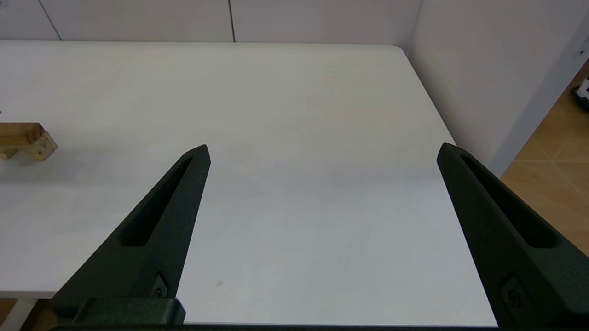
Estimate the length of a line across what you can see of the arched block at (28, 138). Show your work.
Real size ≈ 3.9 cm
Endpoints: (28, 154), (29, 123)
Size in pixels = √((29 − 28)² + (154 − 123)²) = 31 px
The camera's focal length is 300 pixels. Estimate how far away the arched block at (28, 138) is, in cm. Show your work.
Distance from the camera = focal length × real size ÷ size in pixels = 300 × 3.9 ÷ 31 = 37.7 cm
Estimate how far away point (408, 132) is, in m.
0.44
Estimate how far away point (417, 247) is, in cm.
29.8
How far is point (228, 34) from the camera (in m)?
0.65
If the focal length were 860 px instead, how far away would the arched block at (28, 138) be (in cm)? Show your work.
Distance from the camera = focal length × real size ÷ size in pixels = 860 × 3.9 ÷ 31 = 108.2 cm
